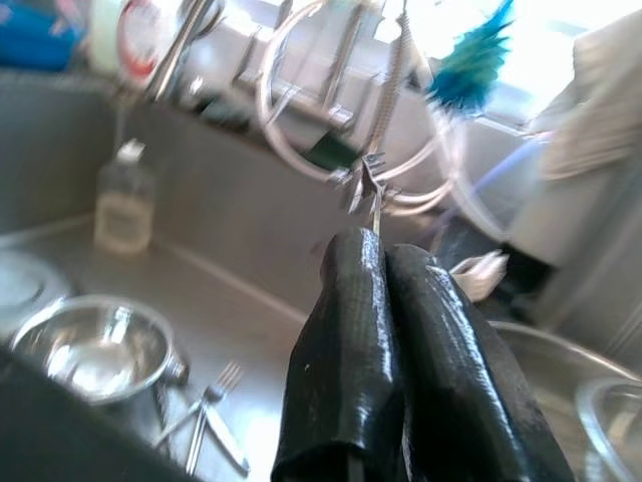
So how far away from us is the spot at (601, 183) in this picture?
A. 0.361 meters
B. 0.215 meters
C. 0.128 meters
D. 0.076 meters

A

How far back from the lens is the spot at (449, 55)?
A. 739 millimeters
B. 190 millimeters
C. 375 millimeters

C

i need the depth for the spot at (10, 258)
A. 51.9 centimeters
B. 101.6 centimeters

A

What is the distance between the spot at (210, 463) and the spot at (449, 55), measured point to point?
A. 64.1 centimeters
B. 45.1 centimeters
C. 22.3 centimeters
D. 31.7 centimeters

B

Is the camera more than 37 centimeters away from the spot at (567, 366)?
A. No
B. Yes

A

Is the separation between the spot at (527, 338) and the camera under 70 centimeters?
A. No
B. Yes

B

